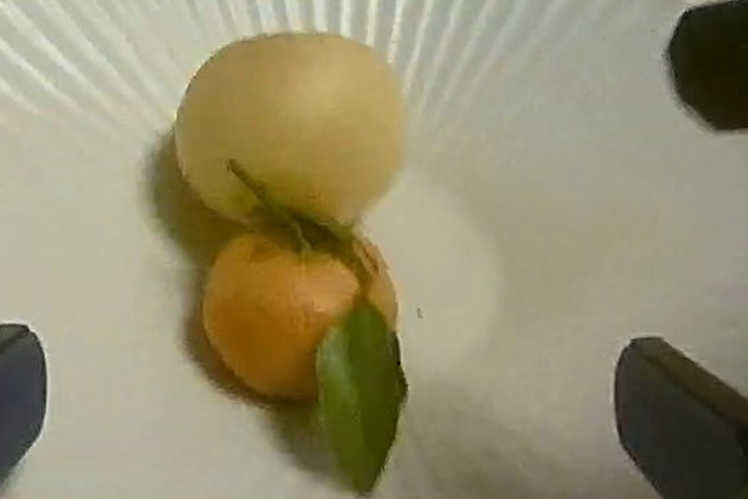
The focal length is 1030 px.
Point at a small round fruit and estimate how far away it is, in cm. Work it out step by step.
Location: (274, 296)
Edge pixels: (240, 381), (299, 250)
Span in pixels = sqrt((299 - 240)**2 + (381 - 250)**2) = 144 px
Physical span ~ 2.9 cm
Distance = focal length * physical span / span in pixels = 1030 * 2.9 / 144 = 20.7 cm
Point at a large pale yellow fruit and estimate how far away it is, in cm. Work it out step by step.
Location: (304, 108)
Edge pixels: (176, 125), (404, 128)
Span in pixels = sqrt((404 - 176)**2 + (128 - 125)**2) = 228 px
Physical span ~ 4.9 cm
Distance = focal length * physical span / span in pixels = 1030 * 4.9 / 228 = 22.1 cm
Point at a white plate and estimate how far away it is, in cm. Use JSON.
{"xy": [566, 214], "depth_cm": 24.2}
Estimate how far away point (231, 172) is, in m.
0.214
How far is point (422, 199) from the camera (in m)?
0.253
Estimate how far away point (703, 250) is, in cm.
21.9
